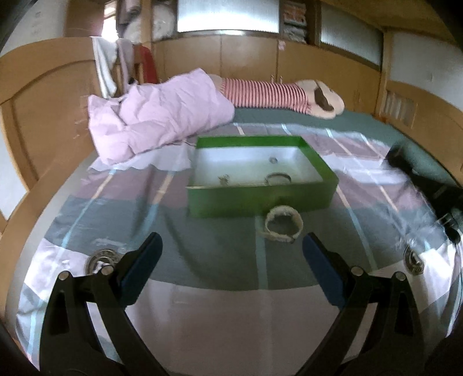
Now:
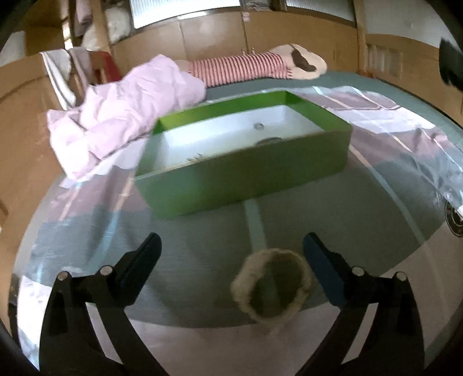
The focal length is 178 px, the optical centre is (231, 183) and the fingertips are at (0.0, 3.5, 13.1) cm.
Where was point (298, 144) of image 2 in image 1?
[298, 186]
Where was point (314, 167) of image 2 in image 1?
[306, 202]
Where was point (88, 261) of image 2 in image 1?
[131, 238]
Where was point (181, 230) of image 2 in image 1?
[208, 229]
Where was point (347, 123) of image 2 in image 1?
[339, 173]
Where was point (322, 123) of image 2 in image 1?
[320, 171]
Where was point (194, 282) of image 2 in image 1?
[215, 263]
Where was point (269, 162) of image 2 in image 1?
[277, 195]
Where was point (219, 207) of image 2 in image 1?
[236, 217]
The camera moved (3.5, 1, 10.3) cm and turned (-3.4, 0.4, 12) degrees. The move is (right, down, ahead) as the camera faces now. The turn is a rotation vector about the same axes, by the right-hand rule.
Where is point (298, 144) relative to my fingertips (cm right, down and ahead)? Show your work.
In image 1: (298, 186)
Lens distortion: too large to triangulate
Depth by eye ≈ 18.1 cm
Right of the camera ≈ 7.3 cm
Down from the camera ≈ -4.2 cm
Offset = (right, down, depth) - fingertips = (7.3, -4.2, 18.1) - (0.0, 3.5, 13.1) = (7.3, -7.7, 5.0) cm
Would closing now pinch that exact spot? no
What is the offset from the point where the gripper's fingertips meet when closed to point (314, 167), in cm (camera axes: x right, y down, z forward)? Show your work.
In image 1: (306, 202)
Lens distortion: too large to triangulate
Depth by eye ≈ 20.9 cm
Right of the camera ≈ 10.6 cm
Down from the camera ≈ -2.0 cm
Offset = (right, down, depth) - fingertips = (10.6, -2.0, 20.9) - (0.0, 3.5, 13.1) = (10.6, -5.5, 7.8) cm
Would closing now pinch that exact spot? no
